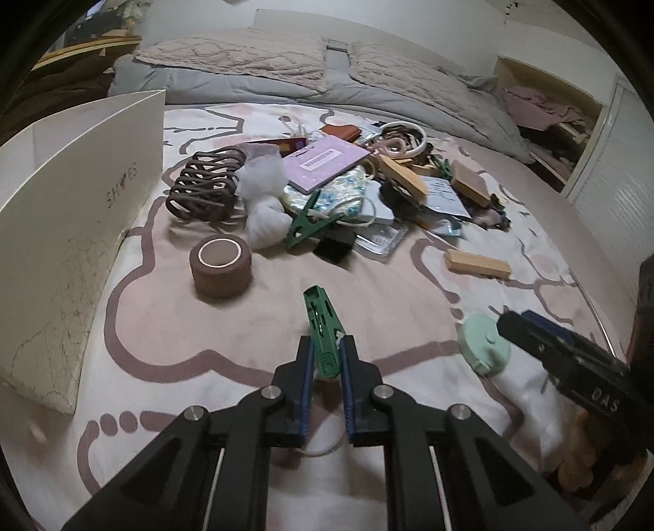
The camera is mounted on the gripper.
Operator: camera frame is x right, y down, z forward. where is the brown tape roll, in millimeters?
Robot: (-67, -13, 153)
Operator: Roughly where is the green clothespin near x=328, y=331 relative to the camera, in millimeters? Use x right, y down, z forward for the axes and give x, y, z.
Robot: (2, 25, 123)
